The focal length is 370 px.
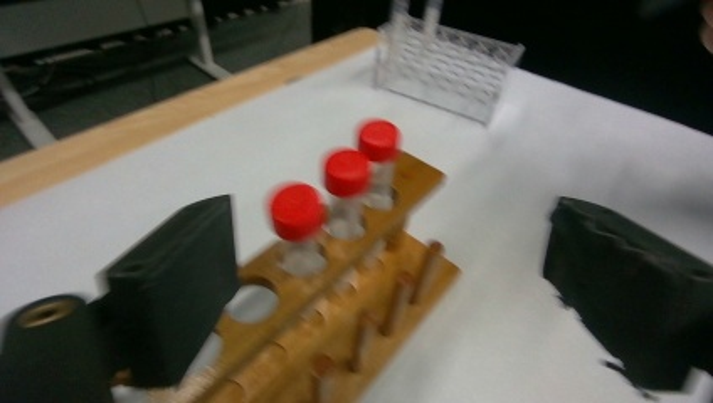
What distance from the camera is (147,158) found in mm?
345

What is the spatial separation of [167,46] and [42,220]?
1983 mm

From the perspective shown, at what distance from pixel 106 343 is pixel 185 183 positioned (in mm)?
290

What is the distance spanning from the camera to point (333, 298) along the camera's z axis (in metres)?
0.24

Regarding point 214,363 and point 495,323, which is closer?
point 214,363

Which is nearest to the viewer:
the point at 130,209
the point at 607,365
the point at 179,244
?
the point at 179,244

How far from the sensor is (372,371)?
0.21 meters

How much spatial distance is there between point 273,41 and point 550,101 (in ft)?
6.26

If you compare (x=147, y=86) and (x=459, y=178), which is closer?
(x=459, y=178)

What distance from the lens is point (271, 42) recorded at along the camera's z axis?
2.05 metres

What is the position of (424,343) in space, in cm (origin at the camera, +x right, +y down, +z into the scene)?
(4.4, 9.2, 23.8)

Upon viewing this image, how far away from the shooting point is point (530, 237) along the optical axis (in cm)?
31.0

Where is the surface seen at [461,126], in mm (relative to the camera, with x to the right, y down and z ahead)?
(123, -89, 427)

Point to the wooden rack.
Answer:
(353, 309)

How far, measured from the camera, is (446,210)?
12.86 inches

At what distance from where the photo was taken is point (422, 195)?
0.21 meters

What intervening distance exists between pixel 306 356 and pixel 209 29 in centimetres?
237.7

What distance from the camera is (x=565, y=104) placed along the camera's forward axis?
1.582ft
